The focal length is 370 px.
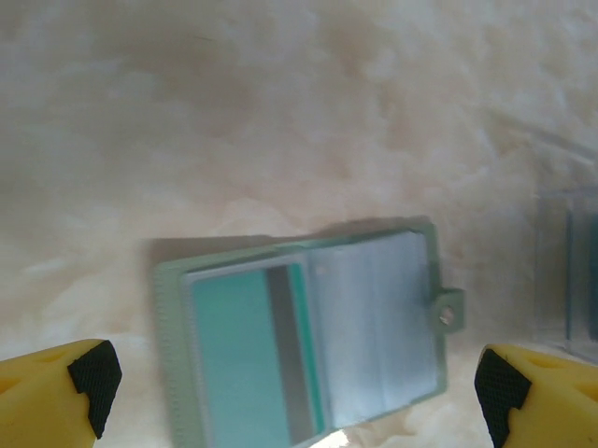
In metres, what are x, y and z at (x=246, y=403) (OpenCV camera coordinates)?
(-0.021, 0.080, 0.165)

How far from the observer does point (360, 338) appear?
19.5 centimetres

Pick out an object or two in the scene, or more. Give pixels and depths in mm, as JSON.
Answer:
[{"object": "table", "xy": [188, 112], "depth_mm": 170}, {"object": "teal card", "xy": [234, 355], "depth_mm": 165}, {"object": "card holder", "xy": [374, 318], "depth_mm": 199}]

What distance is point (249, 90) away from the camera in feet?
0.59

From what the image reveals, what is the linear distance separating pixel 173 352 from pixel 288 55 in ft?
0.50

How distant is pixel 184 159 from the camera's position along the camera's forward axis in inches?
6.68

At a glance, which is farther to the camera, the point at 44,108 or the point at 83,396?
the point at 44,108

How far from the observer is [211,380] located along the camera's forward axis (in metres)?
0.16

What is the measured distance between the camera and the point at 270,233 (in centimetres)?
18.5

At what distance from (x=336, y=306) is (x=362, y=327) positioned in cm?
2.0

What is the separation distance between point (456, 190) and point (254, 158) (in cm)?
13.1

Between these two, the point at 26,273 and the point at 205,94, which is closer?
the point at 26,273

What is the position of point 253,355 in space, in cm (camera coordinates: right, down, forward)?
(-1.8, 5.9, 16.8)

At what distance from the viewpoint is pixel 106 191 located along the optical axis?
0.517 ft

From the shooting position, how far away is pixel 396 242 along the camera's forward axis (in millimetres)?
205

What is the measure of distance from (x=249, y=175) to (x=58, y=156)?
8.2 centimetres

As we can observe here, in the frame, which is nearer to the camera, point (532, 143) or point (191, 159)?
point (191, 159)

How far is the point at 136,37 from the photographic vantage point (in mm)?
162
